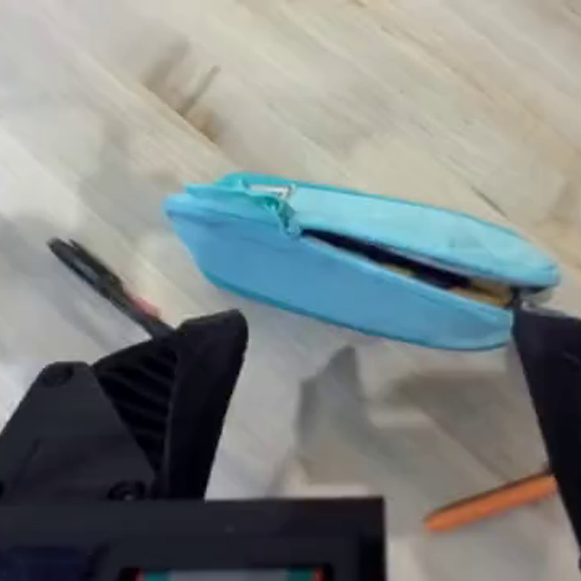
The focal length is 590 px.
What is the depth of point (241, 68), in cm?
42.7
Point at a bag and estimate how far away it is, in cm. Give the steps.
Position in the image: (391, 267)
Opposite edges: (171, 219), (523, 296)
Size in pixels = sqrt((523 - 171)^2 + (296 - 219)^2) = 360 px
Real size: about 21.2 cm
Distance = focal length * real size / size in pixels = 590 * 21.2 / 360 = 34.7 cm
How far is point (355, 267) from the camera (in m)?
0.326
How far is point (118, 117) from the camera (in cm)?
42.8
